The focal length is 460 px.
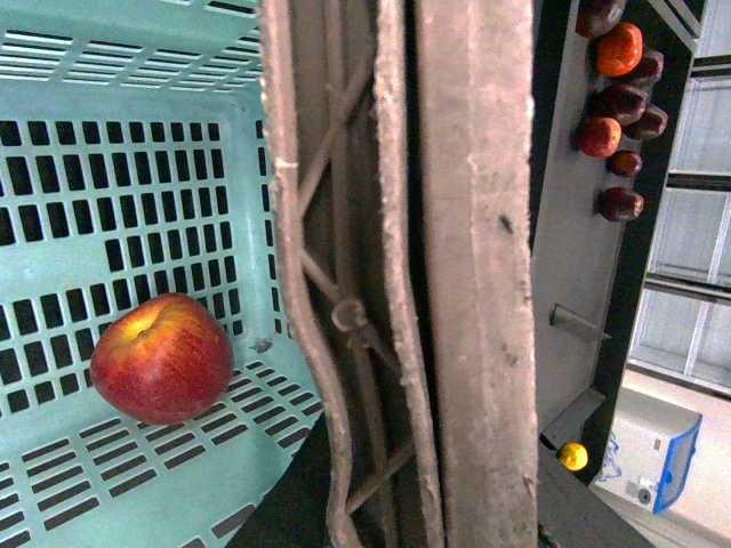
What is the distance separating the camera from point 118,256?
29.3 centimetres

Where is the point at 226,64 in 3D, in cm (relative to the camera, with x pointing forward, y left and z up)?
(24.8, 7.6, 11.8)

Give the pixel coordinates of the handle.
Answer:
(578, 323)

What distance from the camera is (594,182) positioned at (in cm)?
99.0

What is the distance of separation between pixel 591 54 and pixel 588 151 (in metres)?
0.176

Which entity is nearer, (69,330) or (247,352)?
(69,330)

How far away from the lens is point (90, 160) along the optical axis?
27.2 cm

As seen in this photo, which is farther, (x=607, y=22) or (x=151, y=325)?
(x=607, y=22)

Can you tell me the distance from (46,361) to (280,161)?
11.24 inches

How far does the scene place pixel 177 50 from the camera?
21.6cm

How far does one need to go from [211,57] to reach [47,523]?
249 mm

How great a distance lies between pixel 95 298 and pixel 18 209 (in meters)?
0.067

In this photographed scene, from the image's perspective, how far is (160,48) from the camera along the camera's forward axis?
210mm

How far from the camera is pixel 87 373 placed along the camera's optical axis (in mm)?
296

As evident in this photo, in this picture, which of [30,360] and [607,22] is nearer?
[30,360]

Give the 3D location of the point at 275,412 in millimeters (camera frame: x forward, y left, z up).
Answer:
(302, 59, -89)

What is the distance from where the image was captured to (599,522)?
2.49 inches

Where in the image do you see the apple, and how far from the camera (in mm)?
(163, 357), 267 mm

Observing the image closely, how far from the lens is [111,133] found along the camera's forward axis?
0.275 metres
